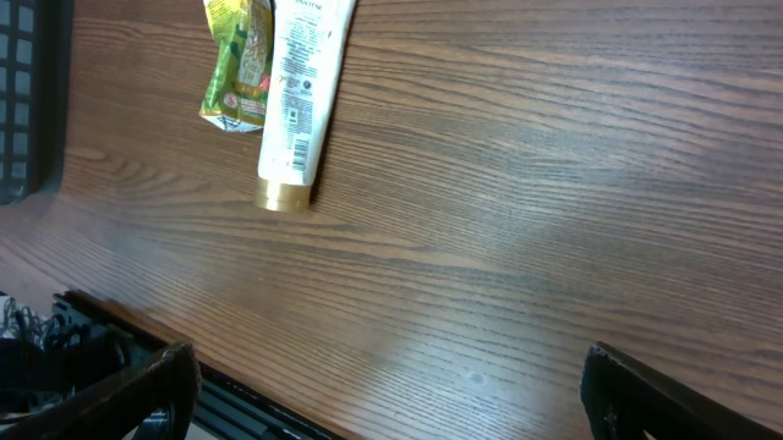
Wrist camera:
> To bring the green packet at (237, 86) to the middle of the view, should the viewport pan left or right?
left
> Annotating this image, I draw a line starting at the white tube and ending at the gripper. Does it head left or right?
right
